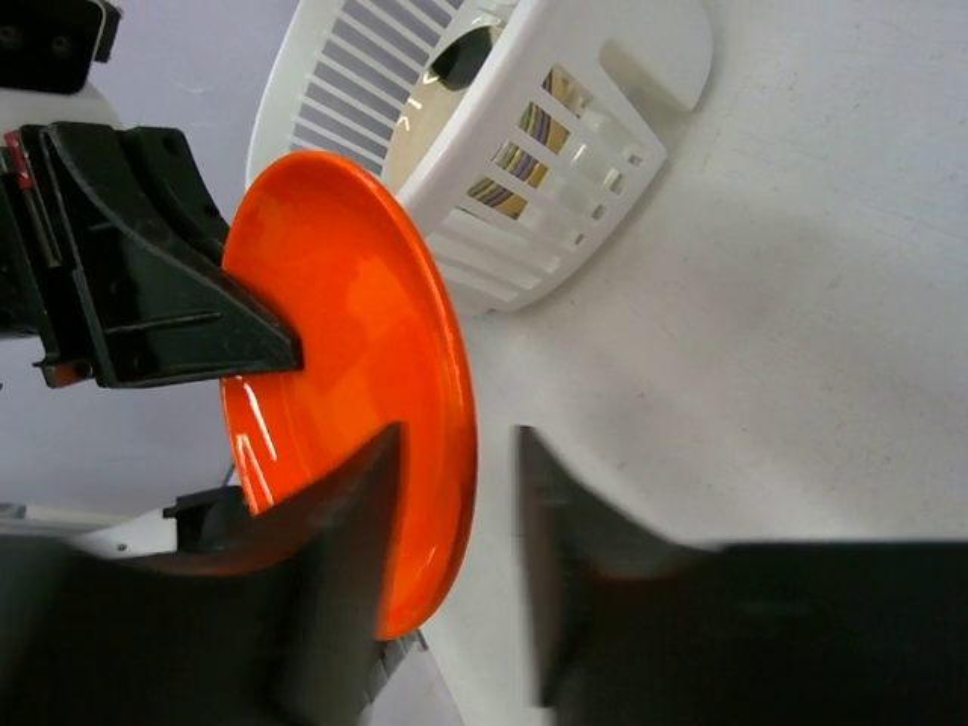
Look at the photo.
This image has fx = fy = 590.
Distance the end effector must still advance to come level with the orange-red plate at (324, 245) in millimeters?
74 millimeters
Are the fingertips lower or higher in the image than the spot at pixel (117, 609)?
Higher
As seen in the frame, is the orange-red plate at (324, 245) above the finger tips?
Yes
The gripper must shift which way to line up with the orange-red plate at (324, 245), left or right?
Left
